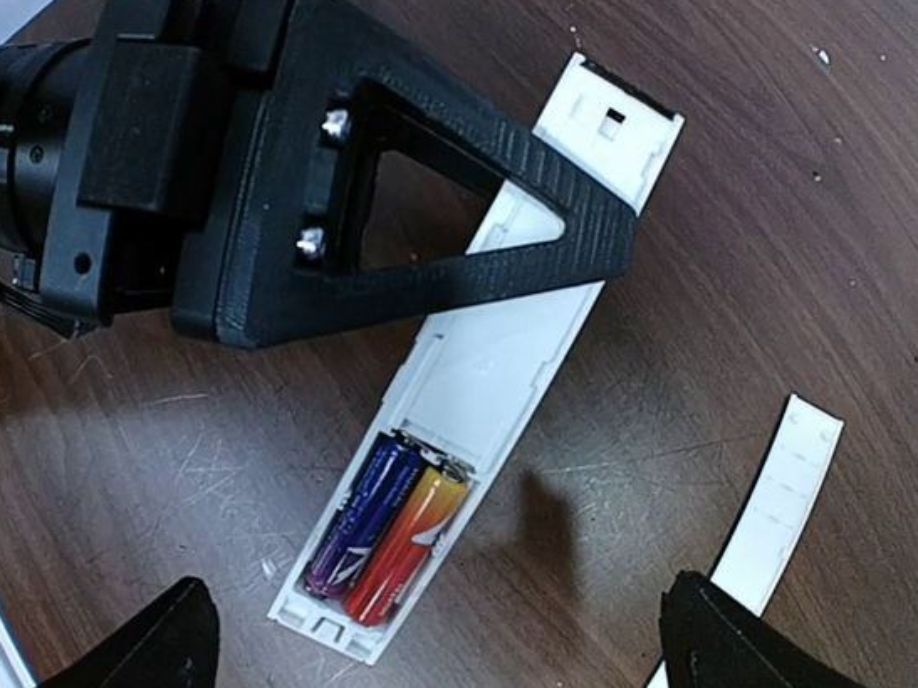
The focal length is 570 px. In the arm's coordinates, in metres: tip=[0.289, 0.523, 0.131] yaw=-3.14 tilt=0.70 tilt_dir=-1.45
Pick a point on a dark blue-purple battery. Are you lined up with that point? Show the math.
Dark blue-purple battery: pixel (395, 469)
Where the gripper would land if it went straight down: (470, 542)
Error right in the image ≈ -0.010 m
Error up in the image ≈ 0.028 m
Image right, in the arm's axes = (cos(yaw), sin(yaw)) = (cos(-3.14), sin(-3.14)) = (-1.000, -0.002)
Image up, in the arm's axes = (-sin(yaw), cos(yaw)) = (0.002, -1.000)
Move = error right · image right + error up · image up = -0.010 · (-1.000, -0.002) + 0.028 · (0.002, -1.000) = (0.010, -0.028) m
Goal = tip + move = (0.289, 0.523) + (0.010, -0.028) = (0.299, 0.495) m
Length of the move = √(0.010² + (-0.028)²) = 0.030 m
Lined up (within 0.02 m)? 0.030 ≥ 0.02, so no
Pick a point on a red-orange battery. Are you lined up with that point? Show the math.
Red-orange battery: pixel (435, 500)
Where the gripper would land if it went straight down: (470, 542)
Error right in the image ≈ -0.002 m
Error up in the image ≈ 0.021 m
Image right, in the arm's axes = (cos(yaw), sin(yaw)) = (cos(-3.14), sin(-3.14)) = (-1.000, -0.002)
Image up, in the arm's axes = (-sin(yaw), cos(yaw)) = (0.002, -1.000)
Move = error right · image right + error up · image up = -0.002 · (-1.000, -0.002) + 0.021 · (0.002, -1.000) = (0.002, -0.021) m
Goal = tip + move = (0.289, 0.523) + (0.002, -0.021) = (0.291, 0.502) m
Length of the move = √(0.002² + (-0.021)²) = 0.021 m
Lined up (within 0.02 m)? 0.021 ≥ 0.02, so no
